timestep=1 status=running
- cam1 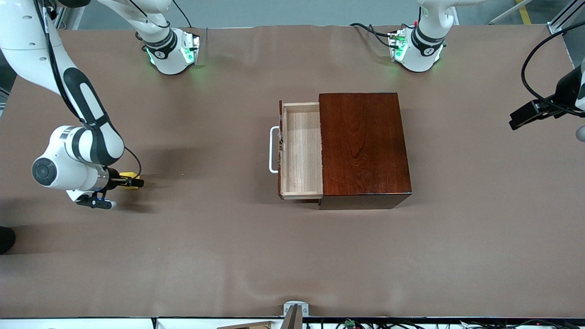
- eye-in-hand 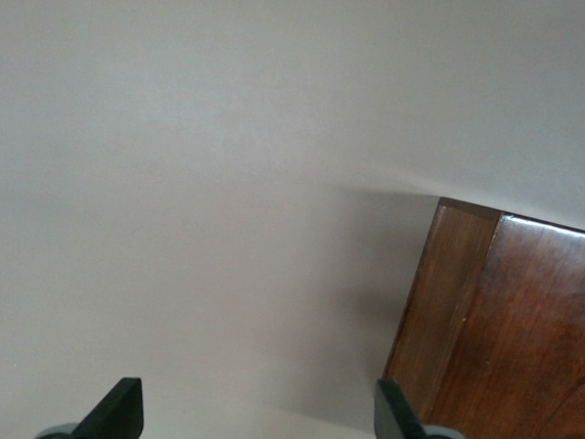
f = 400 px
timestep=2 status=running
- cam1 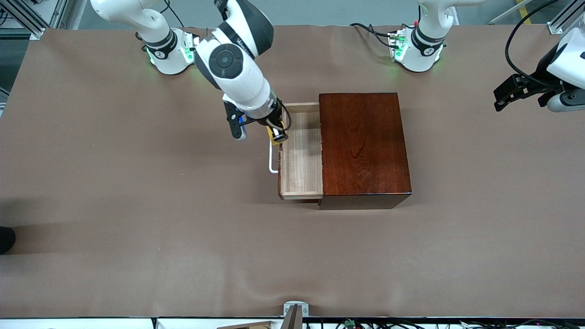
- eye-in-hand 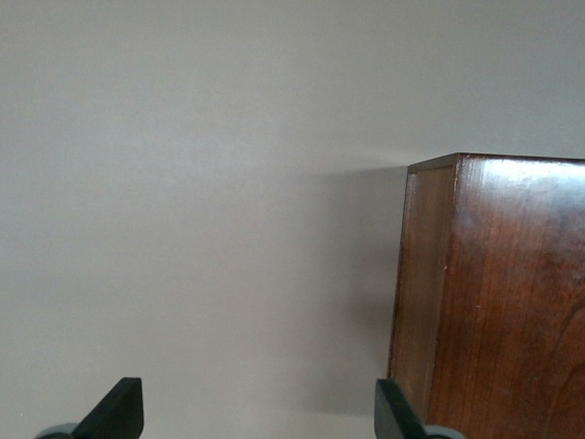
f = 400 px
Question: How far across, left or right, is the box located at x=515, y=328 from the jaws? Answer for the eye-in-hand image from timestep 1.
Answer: 24.3 centimetres right.

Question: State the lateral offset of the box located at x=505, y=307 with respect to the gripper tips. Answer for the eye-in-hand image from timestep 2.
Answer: 23.5 centimetres right.

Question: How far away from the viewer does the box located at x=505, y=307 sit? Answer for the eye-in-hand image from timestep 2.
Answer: 39.8 centimetres.

